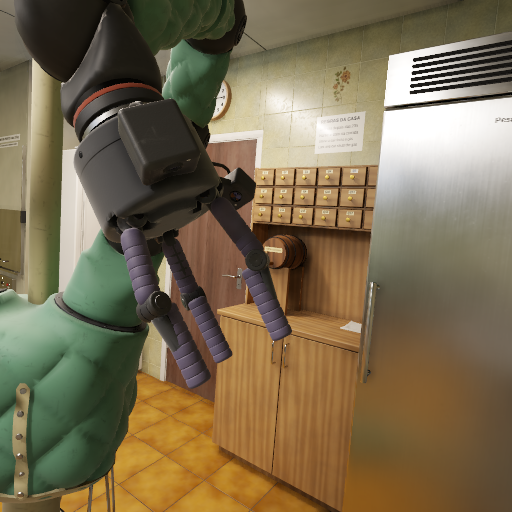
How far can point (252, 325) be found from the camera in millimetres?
2021

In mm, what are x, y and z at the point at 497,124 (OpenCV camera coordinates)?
(684, -373, 1031)

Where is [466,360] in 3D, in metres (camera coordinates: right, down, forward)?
(0.632, 0.314, 1.092)

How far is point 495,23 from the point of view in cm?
170.3

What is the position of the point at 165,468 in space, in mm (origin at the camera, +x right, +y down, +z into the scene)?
(-511, 1200, 2054)

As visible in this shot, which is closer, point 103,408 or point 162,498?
point 103,408

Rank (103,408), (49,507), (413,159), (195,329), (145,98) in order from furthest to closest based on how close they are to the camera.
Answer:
(195,329), (413,159), (49,507), (103,408), (145,98)

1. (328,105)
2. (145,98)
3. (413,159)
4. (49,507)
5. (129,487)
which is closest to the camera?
(145,98)

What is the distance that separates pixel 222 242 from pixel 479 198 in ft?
6.216

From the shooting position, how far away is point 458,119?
1086 mm

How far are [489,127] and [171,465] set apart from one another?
2206mm

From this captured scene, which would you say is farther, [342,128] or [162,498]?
[342,128]

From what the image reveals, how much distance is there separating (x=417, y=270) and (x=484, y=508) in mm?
724

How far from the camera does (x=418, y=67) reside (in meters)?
1.148

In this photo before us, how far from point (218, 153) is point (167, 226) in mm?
2600

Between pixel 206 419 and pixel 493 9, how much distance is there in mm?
2883

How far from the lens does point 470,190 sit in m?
1.074

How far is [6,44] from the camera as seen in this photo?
2.651 metres

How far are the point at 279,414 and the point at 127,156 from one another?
1961mm

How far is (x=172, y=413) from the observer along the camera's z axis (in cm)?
263.5

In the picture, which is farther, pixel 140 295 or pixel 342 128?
pixel 342 128

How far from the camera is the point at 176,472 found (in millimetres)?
2029

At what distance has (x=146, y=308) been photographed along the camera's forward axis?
0.196m
